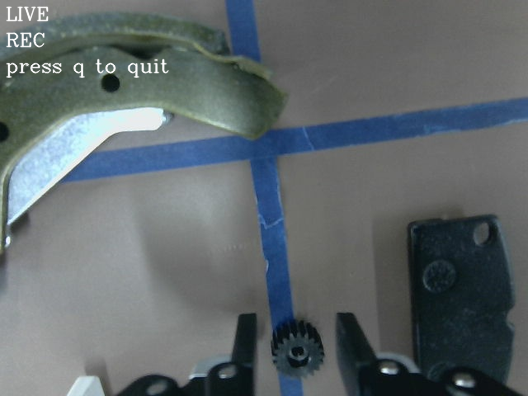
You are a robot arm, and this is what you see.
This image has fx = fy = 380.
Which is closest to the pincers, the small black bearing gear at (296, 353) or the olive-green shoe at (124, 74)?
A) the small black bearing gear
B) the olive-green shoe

A)

